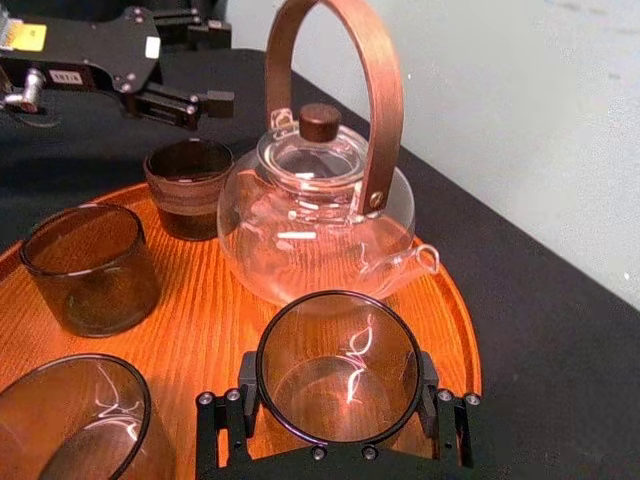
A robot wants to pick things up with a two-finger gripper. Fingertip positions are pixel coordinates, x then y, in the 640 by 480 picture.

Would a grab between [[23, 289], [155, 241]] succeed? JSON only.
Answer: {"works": true}

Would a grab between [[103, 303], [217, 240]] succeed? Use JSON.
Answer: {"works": false, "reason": "finger_hits_object"}

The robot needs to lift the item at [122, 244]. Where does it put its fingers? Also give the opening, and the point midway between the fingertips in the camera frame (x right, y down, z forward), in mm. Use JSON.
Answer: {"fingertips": [[18, 299], [166, 248]], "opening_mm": 88, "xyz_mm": [-144, 17, 252]}

